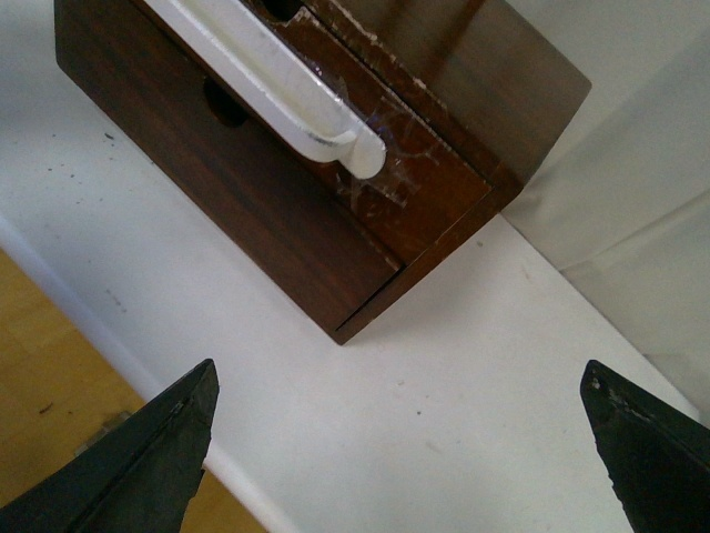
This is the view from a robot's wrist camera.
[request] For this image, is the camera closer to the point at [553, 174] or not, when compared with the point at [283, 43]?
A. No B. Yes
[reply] A
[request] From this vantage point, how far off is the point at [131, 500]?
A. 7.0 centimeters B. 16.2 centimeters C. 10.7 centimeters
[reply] A
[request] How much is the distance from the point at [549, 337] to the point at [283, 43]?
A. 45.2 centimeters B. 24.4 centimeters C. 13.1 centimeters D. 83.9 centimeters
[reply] A
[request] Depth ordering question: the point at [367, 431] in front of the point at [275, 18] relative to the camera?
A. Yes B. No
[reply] B
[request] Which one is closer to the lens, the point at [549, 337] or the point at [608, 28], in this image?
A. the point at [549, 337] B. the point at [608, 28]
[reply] B
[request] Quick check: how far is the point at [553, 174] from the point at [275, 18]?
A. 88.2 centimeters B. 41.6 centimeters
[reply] B
